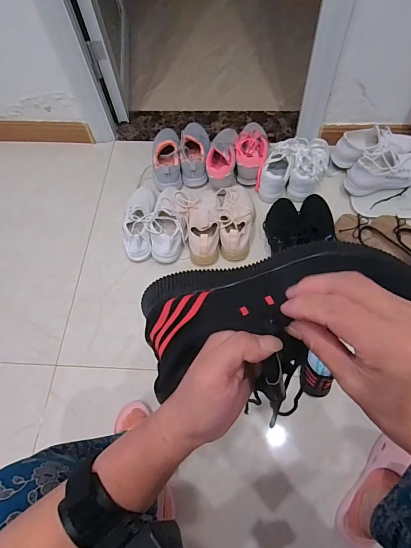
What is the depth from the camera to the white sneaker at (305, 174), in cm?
105.8
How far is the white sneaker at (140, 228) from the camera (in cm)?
100.7
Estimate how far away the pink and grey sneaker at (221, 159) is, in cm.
109.6
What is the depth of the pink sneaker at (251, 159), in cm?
110.0
